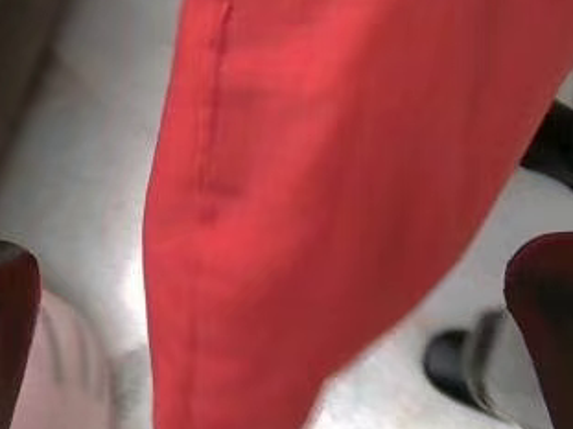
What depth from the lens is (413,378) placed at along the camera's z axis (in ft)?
2.356

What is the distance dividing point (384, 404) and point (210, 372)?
57.9 cm

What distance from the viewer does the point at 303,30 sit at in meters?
0.137

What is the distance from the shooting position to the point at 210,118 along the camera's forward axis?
14.2cm

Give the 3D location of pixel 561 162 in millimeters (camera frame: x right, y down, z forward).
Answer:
(243, -46, 685)

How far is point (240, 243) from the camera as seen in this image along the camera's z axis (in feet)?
0.492

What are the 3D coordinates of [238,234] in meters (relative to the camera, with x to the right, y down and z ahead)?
(-0.010, 0.004, 0.150)

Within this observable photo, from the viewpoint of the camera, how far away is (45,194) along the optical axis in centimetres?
80.9

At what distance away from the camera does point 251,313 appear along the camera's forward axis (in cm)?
15.7

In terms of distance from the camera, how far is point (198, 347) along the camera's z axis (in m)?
0.164

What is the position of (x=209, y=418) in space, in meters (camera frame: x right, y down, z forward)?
(-0.019, 0.049, 0.177)

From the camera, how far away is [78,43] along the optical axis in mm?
839

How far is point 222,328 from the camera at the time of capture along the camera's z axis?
0.159 m
